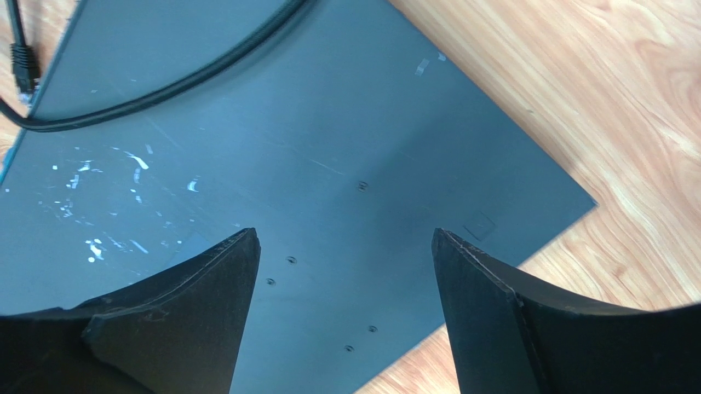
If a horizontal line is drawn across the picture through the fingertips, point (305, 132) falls above it.
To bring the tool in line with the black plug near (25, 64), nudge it left.
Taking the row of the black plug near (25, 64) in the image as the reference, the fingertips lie below it.
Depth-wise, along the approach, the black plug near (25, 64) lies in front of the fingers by 14.7 cm.
